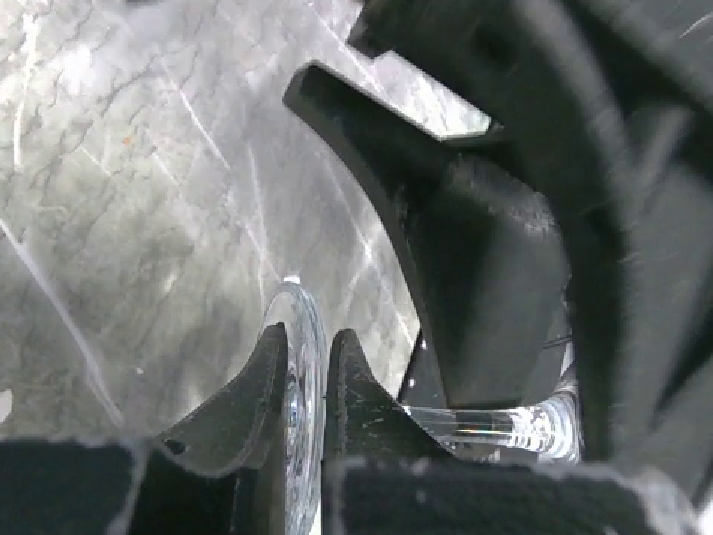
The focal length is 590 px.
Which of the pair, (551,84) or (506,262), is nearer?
(551,84)

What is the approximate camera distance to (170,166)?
0.634ft

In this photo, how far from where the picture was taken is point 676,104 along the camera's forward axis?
9.1 cm

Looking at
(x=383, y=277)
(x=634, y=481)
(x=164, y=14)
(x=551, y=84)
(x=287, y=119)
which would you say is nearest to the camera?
(x=634, y=481)

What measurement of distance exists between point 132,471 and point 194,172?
0.172 m

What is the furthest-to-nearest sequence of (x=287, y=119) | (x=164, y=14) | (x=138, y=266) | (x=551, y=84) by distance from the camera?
(x=287, y=119), (x=164, y=14), (x=138, y=266), (x=551, y=84)

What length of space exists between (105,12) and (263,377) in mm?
144

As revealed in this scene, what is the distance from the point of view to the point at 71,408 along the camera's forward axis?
15.7 cm

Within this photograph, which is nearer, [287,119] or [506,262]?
[506,262]

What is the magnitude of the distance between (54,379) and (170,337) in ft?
0.120

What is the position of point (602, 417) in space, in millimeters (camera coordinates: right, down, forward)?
(44, 27, 106)

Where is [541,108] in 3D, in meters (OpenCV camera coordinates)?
(0.029, -0.025, 0.092)

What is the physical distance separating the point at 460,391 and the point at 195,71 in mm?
142

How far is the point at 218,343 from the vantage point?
196mm

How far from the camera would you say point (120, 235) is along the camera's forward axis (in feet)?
0.579

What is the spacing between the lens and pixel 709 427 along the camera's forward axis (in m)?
0.113

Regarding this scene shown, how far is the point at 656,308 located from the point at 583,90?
4.2 centimetres

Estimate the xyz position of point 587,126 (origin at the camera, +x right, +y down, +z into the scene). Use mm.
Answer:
(34, -21, 87)

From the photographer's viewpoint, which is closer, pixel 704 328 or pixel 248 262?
pixel 704 328

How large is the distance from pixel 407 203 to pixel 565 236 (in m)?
0.063

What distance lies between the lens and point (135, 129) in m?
0.186

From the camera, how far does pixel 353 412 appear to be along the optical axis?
0.091 m

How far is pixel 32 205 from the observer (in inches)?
6.26
